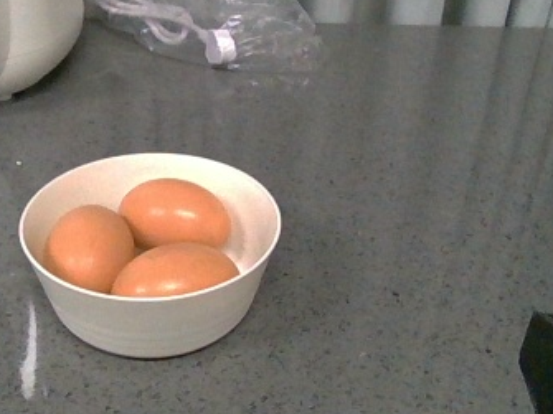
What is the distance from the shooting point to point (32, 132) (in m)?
0.46

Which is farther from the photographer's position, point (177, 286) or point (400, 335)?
point (400, 335)

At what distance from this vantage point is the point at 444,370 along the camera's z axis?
11.73 inches

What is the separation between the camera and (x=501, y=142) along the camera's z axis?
1.638ft

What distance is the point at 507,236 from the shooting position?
39.2cm

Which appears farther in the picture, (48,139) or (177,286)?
(48,139)

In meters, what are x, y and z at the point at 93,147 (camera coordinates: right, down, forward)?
(-0.129, -0.042, 0.451)

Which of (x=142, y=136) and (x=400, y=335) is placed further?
(x=142, y=136)

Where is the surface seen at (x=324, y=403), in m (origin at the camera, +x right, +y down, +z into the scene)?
(0.019, 0.080, 0.275)

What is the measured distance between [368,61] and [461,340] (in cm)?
37.9

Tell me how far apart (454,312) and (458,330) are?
13mm

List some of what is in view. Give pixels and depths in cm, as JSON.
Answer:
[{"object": "round white bowl", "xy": [147, 319], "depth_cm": 25.8}]

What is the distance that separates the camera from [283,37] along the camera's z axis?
1.941ft

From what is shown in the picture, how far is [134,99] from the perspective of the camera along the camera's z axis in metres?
0.53

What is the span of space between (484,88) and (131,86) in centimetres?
30.6

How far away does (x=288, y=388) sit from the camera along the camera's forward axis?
280 mm

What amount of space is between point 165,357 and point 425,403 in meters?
0.11

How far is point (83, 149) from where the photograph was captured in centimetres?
44.7
